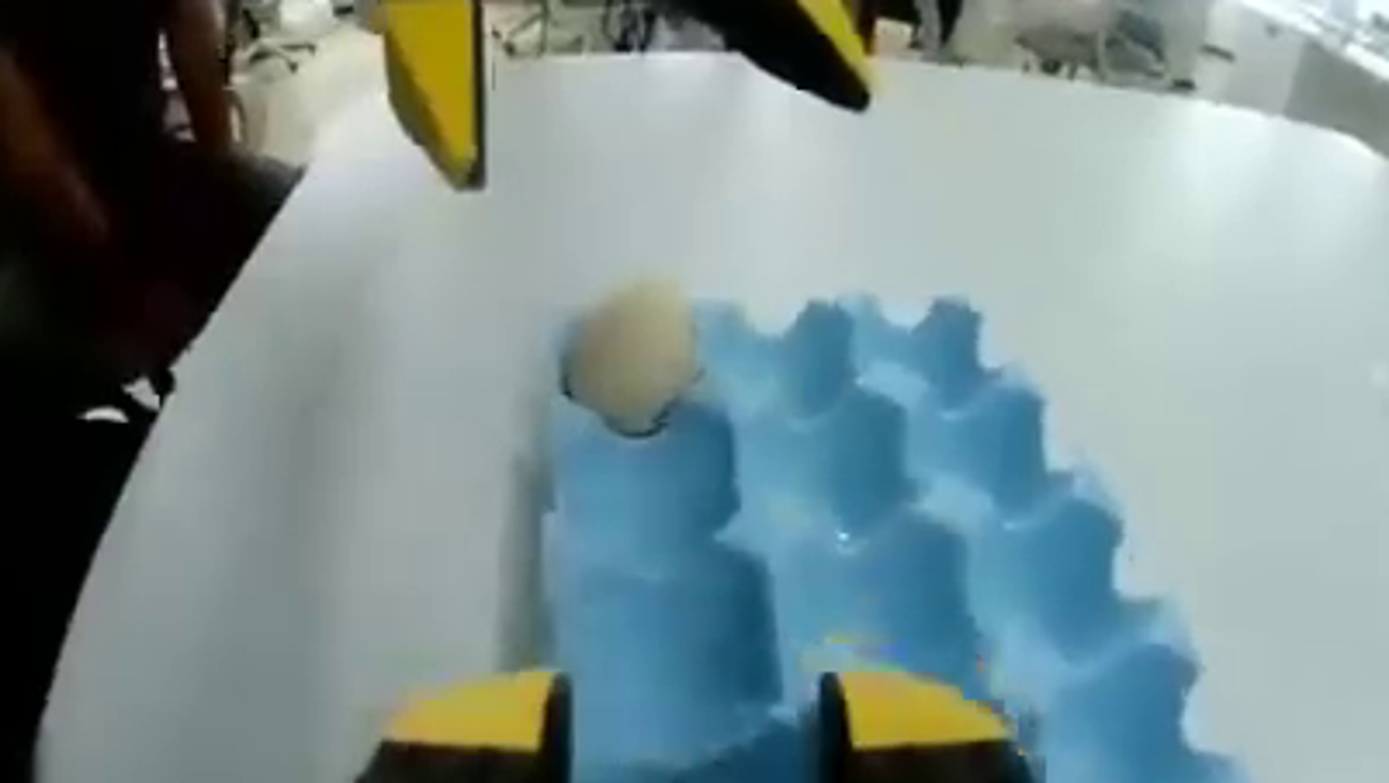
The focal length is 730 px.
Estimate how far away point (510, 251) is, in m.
0.314
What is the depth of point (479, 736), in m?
0.082
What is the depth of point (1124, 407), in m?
0.245
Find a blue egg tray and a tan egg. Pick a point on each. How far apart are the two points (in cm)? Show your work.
Blue egg tray: at (850, 504), depth ≈ 17.8 cm
Tan egg: at (635, 362), depth ≈ 19.5 cm
Offset in the image plane ≈ 6.6 cm
Depth offset = 19.5 − 17.8 = 1.7 cm
Straight-line distance = √(offset in the image plane² + depth offset²) = √(6.6² + 1.7²) = 6.8 cm
